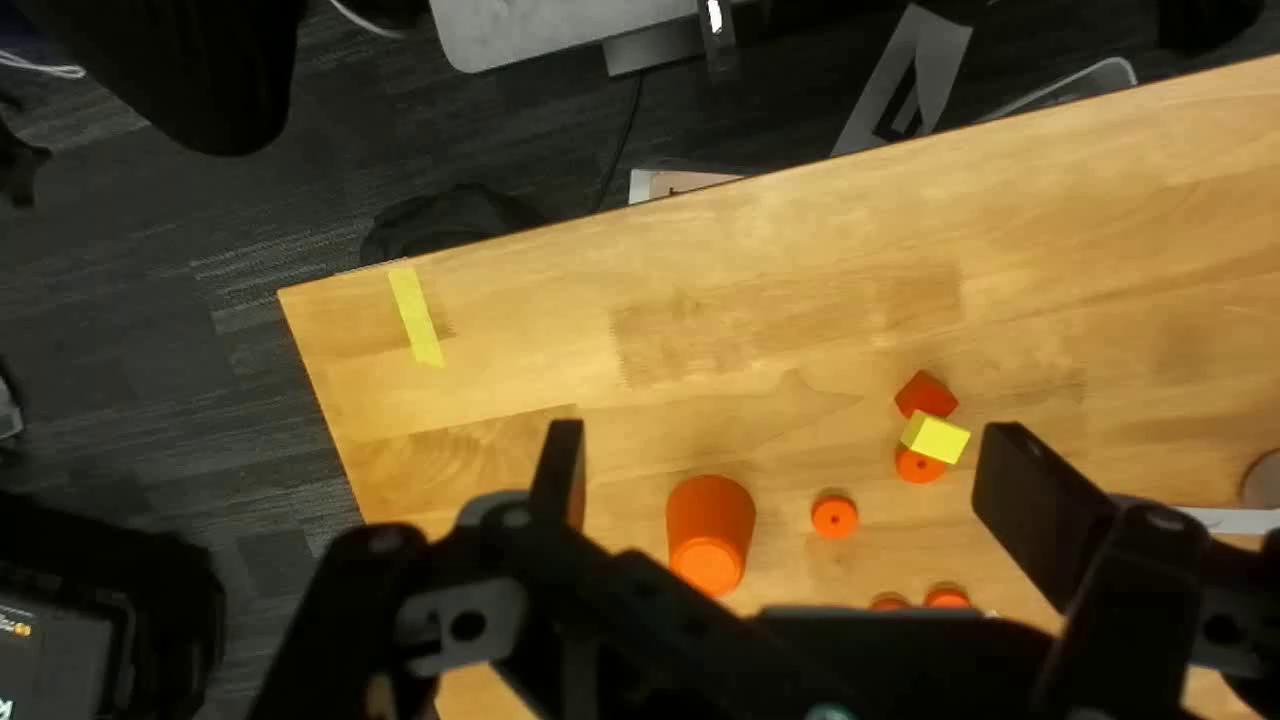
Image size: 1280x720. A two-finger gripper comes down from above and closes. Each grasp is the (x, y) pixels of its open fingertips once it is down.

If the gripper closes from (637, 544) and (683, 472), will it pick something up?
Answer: No

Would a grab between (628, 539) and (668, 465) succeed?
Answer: No

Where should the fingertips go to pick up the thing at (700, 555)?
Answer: [[670, 563], [759, 515]]

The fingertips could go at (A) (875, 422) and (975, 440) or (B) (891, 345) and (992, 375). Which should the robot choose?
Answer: A

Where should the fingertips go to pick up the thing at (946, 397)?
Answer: [[881, 402], [982, 432]]

